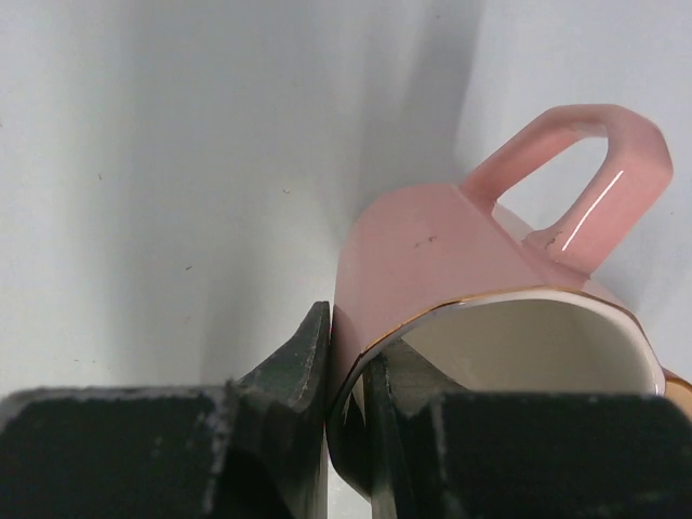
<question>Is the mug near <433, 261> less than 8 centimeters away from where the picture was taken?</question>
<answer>No</answer>
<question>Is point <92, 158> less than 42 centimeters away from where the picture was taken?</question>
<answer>Yes</answer>
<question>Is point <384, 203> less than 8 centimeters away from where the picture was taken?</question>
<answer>No</answer>
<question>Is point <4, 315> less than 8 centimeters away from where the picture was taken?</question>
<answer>No</answer>
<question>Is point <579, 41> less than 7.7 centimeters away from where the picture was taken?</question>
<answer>No</answer>
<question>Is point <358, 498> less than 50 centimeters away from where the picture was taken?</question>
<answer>Yes</answer>
